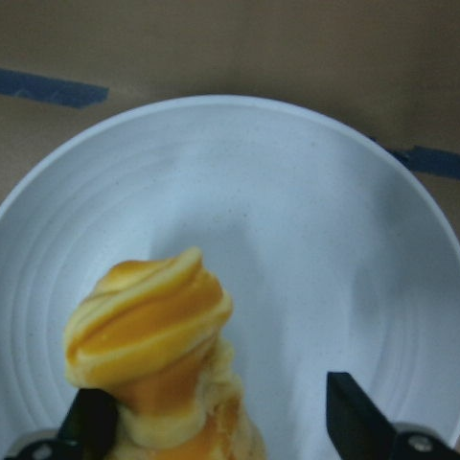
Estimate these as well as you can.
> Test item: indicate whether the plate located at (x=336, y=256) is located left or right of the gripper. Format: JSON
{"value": "right"}
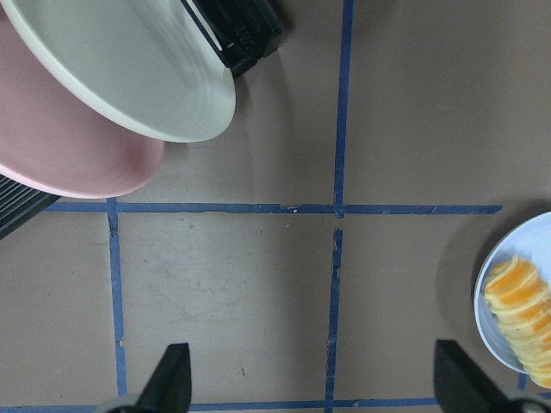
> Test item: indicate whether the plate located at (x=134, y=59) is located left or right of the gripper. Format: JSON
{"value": "left"}
